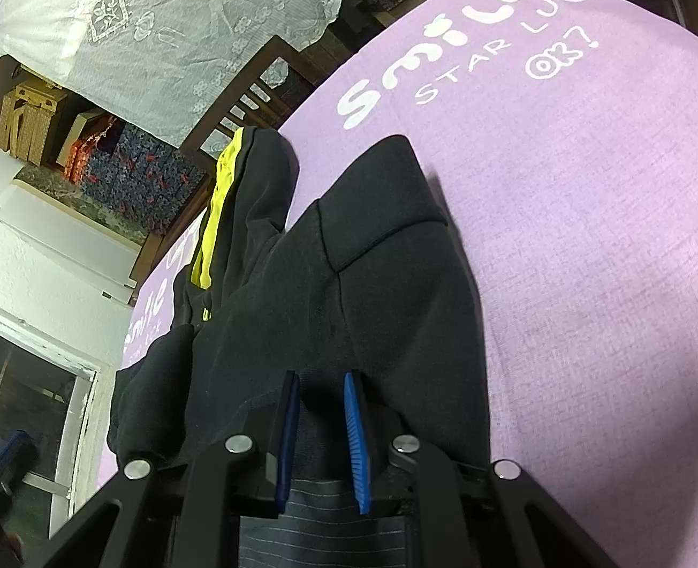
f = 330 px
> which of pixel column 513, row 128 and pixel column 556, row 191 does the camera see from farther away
Pixel column 513, row 128
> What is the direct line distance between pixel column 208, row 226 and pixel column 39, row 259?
126.7cm
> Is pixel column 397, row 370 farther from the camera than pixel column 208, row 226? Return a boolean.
False
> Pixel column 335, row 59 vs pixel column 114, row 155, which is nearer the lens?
Pixel column 335, row 59
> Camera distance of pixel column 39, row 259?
89.7cm
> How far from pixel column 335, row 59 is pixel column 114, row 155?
92.4cm
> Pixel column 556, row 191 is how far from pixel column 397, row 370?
8.9cm
